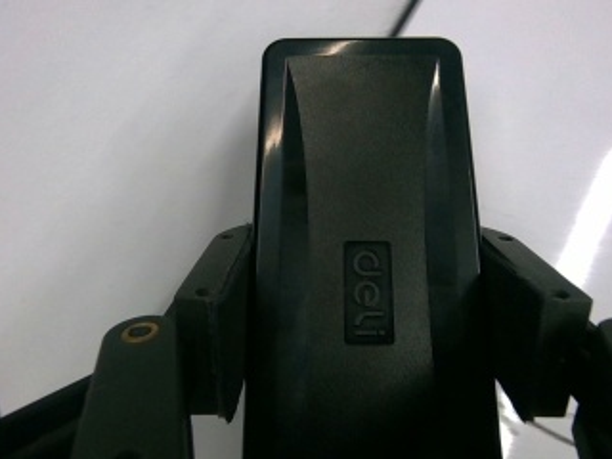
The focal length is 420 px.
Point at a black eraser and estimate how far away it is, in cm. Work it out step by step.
Position in the image: (364, 251)
Opposite edges: (255, 248), (477, 248)
Span in pixels = 477 - 255 = 222 px
True span: about 4.3 cm
Depth = focal length * true span / span in pixels = 420 * 4.3 / 222 = 8.1 cm
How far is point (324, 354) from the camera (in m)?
0.074
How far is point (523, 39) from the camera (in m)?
0.140
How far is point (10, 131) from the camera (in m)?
0.142
